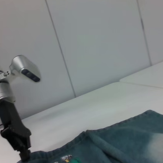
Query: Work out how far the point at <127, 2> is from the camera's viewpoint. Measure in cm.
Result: 97.4 cm
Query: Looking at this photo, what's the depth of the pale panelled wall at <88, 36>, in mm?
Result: 946 mm
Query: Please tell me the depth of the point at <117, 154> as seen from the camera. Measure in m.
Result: 0.427 m
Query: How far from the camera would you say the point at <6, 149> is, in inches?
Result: 25.8 in
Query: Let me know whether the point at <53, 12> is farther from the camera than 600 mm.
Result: yes
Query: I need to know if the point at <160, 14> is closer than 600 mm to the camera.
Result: no
